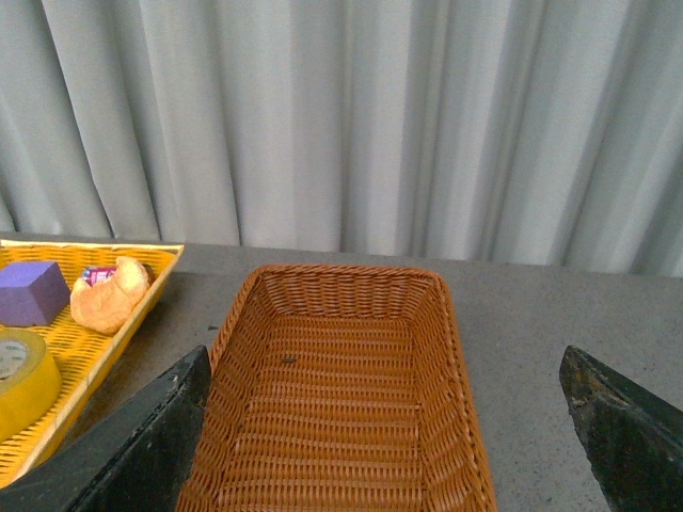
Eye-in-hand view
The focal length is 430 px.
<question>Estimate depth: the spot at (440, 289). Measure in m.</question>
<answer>0.488 metres</answer>
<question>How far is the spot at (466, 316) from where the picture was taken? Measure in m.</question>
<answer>0.568 metres</answer>
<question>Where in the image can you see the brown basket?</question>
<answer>(438, 352)</answer>
